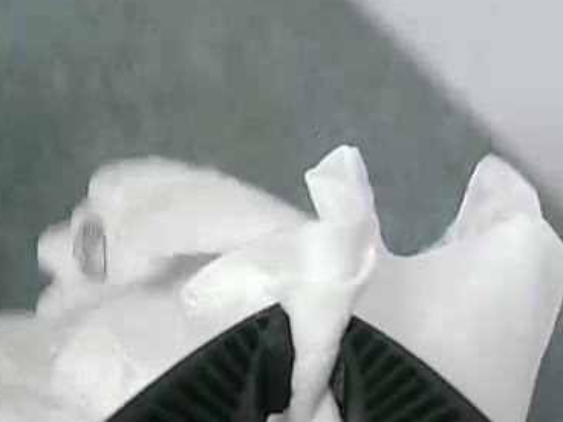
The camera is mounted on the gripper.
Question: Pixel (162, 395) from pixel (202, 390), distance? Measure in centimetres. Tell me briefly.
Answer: Somewhere around 0.6cm.

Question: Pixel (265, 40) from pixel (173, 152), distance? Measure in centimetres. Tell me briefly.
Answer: Somewhere around 9.4cm.

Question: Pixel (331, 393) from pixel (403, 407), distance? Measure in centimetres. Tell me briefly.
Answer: Somewhere around 2.6cm.

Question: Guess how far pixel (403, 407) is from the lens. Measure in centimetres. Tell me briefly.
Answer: Roughly 10.4cm from the viewpoint.

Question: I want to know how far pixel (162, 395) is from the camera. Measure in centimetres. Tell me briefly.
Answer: Close to 10.4cm.

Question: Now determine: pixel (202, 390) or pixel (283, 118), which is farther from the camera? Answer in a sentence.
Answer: Pixel (283, 118) is further away.

